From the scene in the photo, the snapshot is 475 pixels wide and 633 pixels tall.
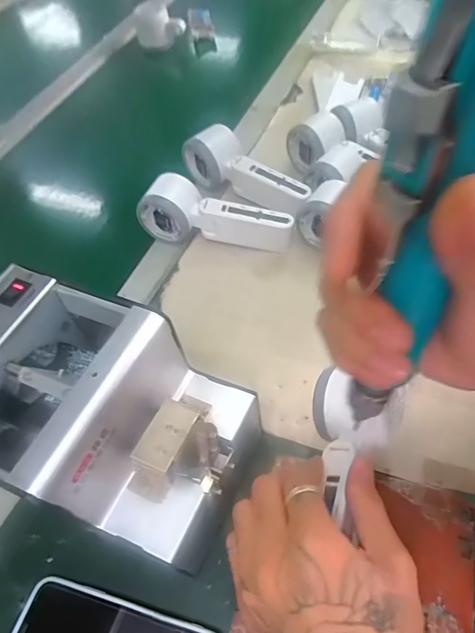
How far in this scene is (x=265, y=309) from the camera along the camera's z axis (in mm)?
443

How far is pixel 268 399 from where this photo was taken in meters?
0.387

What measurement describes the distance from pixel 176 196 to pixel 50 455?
1.079 ft

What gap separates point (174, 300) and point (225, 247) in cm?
9.4

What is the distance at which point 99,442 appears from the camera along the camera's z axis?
0.243 meters

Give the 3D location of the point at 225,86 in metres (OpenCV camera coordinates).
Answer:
(-0.024, -0.554, 1.185)

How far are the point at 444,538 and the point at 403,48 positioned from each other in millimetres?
733

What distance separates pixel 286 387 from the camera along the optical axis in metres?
0.389

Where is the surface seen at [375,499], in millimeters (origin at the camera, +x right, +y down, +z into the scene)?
(81, 109, 237)

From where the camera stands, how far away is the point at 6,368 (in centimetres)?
28.3

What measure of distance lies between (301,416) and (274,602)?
0.188 meters

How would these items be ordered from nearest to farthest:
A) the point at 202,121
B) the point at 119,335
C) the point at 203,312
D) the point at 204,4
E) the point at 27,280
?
the point at 119,335 < the point at 27,280 < the point at 203,312 < the point at 204,4 < the point at 202,121

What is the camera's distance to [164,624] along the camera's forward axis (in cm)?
28.2

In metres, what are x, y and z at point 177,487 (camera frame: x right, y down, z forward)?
(-0.038, 0.113, 0.270)

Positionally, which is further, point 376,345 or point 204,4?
point 204,4

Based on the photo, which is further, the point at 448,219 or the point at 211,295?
the point at 211,295

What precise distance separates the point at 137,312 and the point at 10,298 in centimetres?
8.6

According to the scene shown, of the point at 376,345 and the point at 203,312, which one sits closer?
the point at 376,345

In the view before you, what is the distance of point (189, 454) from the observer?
28.1 centimetres

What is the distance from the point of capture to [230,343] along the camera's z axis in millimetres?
422

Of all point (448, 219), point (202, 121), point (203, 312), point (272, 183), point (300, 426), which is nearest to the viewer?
point (448, 219)

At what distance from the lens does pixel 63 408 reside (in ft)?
0.788

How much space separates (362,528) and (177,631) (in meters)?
0.161
